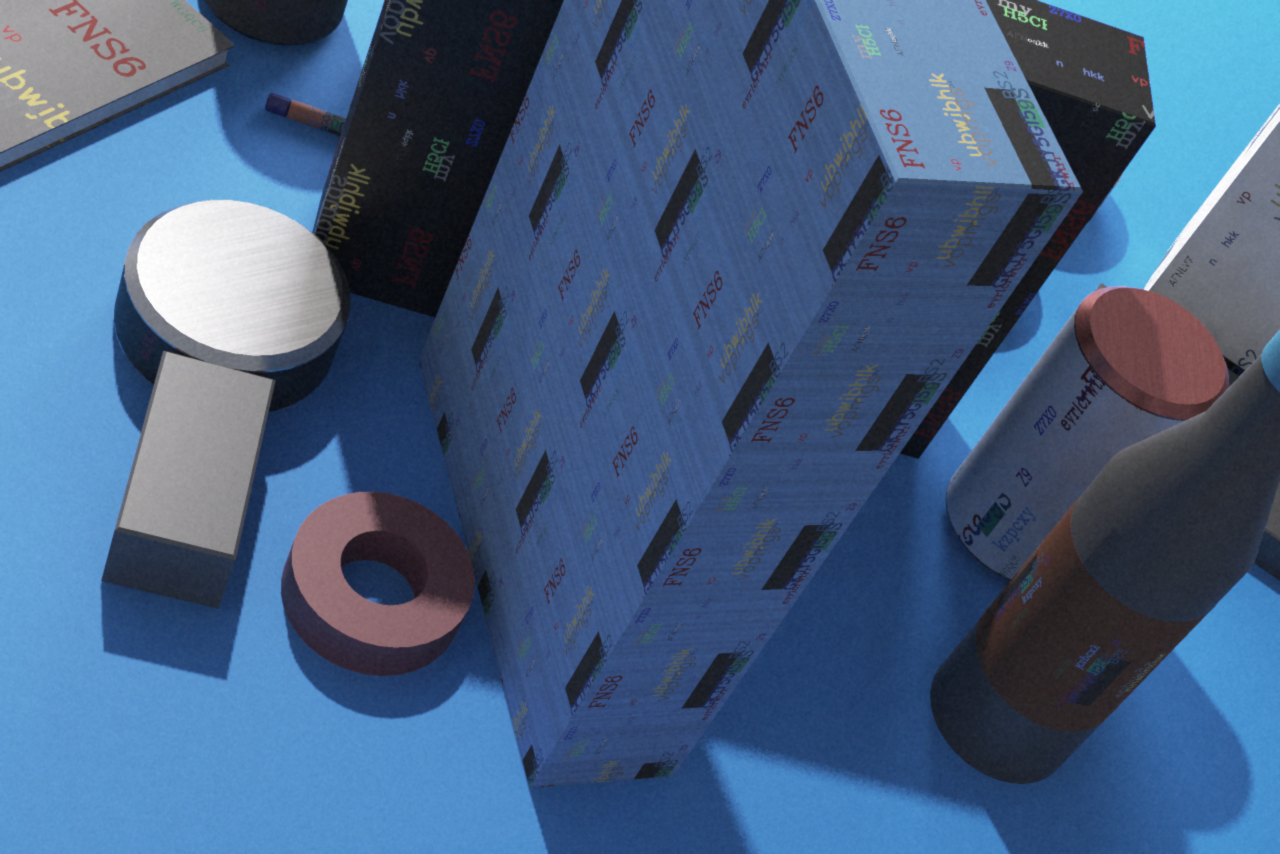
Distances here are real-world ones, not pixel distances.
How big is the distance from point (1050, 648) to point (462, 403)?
9.23 inches

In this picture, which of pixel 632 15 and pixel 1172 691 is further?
pixel 1172 691

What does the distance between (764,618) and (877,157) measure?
20.4 cm

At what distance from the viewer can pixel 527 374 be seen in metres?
0.74

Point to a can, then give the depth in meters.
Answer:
(1081, 418), 0.808 meters

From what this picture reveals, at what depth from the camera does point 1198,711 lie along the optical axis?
86.9 centimetres

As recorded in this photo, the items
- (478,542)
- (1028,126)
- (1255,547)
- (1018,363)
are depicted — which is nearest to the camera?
(1028,126)

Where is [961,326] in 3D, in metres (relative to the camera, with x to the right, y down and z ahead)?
(0.087, -0.027, 0.576)

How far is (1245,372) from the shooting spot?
68.5 cm

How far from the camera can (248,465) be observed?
2.438 feet

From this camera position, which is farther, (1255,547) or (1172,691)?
(1172,691)

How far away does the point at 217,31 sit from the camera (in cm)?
90.5

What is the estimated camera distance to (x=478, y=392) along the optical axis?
30.78 inches

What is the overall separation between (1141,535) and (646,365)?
186mm

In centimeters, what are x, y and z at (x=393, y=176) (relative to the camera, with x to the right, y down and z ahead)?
(-9.4, -9.5, 80.4)

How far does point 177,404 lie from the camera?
749 millimetres

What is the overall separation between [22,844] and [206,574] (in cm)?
11.1

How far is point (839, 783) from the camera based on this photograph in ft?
2.58
